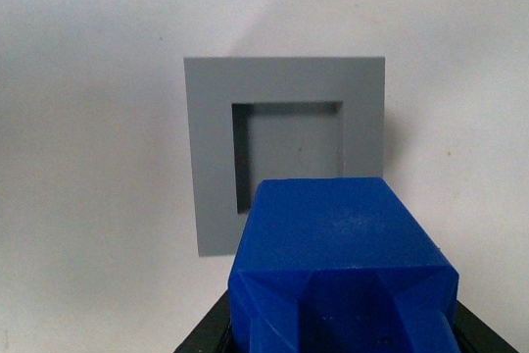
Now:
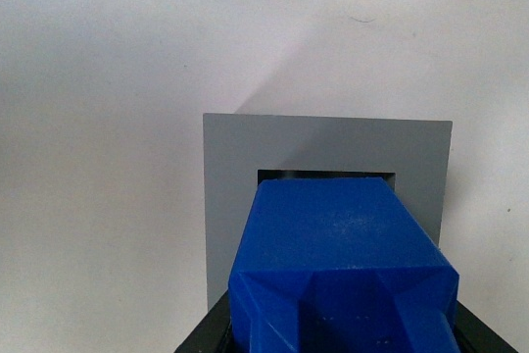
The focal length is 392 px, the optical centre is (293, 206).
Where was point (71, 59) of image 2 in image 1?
[55, 36]
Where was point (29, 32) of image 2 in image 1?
[16, 13]
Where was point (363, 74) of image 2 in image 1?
[317, 40]
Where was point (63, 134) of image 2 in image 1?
[51, 105]
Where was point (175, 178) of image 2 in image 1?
[157, 140]
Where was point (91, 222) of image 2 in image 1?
[81, 184]
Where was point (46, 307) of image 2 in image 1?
[42, 268]
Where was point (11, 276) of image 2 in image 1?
[7, 240]
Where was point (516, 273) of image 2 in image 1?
[462, 210]
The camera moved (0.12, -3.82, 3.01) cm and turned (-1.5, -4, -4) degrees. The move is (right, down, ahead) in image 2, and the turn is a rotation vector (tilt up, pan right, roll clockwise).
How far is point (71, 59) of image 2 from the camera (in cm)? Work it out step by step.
Same point in image 1: (55, 36)
Lens distortion: small
Without the rotation = (55, 36) rotated by (1.5, 4, 4) degrees = (101, 15)
Parallax in y = 15 - 59 = -44 px
Pixels from centre = 15 - 206 = -191 px
Depth = (focal length × move down - pixels from centre × move ahead) / parallax = (392 × (-3.82) - (-191) × 3.01) / (-44) = (-1497.44 - (-574.91)) / (-44) = -922.53 / (-44) = 21.0 cm
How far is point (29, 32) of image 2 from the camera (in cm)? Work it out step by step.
Same point in image 1: (16, 13)
Lens distortion: small
Without the rotation = (16, 13) rotated by (1.5, 4, 4) degrees = (66, -8)
Parallax in y = -8 - 32 = -40 px
Pixels from centre = -8 - 206 = -214 px
Depth = (focal length × move down - pixels from centre × move ahead) / parallax = (392 × (-3.82) - (-214) × 3.01) / (-40) = (-1497.44 - (-644.14)) / (-40) = -853.3 / (-40) = 21.3 cm
